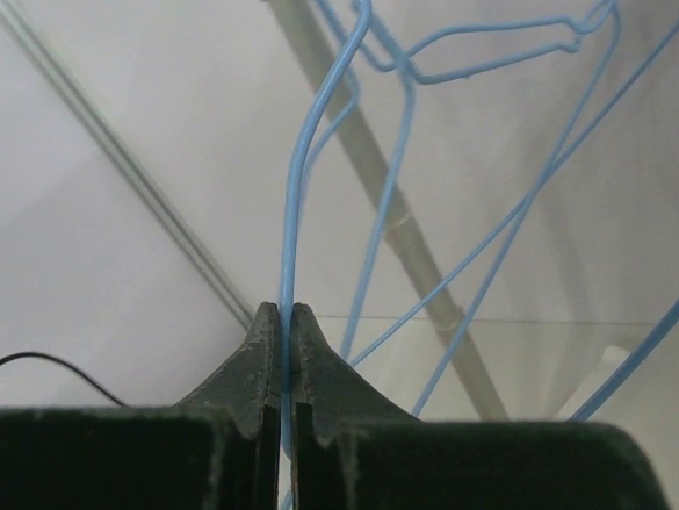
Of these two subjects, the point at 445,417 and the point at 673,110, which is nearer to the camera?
the point at 673,110

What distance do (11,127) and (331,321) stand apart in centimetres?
60.8

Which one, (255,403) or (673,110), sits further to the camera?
(673,110)

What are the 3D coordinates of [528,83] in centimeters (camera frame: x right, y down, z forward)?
(17.3, -15.9, 47.7)

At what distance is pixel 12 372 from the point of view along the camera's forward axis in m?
0.708

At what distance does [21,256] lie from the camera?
726 mm

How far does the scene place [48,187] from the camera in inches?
30.03

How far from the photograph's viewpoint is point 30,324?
733mm

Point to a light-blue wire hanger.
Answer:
(294, 177)

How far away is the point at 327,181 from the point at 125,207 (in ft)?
1.343

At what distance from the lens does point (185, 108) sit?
0.707m

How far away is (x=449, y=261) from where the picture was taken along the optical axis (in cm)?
68.2

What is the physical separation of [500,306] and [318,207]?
0.284m

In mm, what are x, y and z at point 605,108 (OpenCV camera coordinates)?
(234, -130, 464)

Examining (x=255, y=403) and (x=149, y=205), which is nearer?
(x=255, y=403)

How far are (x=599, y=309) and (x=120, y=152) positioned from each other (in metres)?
0.760

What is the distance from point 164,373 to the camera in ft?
2.961

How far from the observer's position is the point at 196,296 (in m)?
0.966
